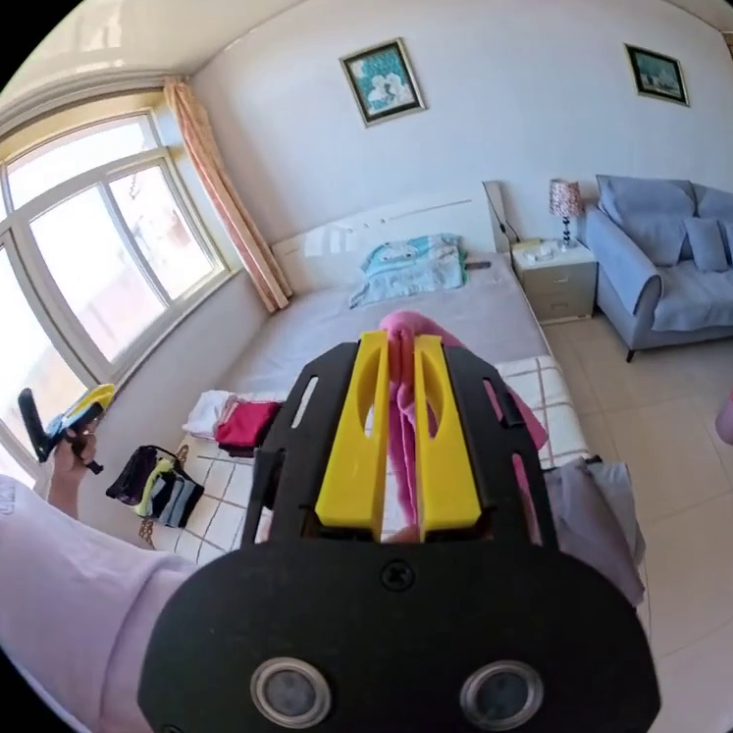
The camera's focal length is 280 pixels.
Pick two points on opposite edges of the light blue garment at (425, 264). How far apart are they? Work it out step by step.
Real span ≈ 73.1 cm
Endpoints: (365, 276), (464, 257)
Span in pixels = √((464 − 365)² + (276 − 257)²) = 101 px
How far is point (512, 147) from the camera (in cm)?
158.1
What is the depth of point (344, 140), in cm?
167.8
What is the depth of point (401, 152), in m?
1.719
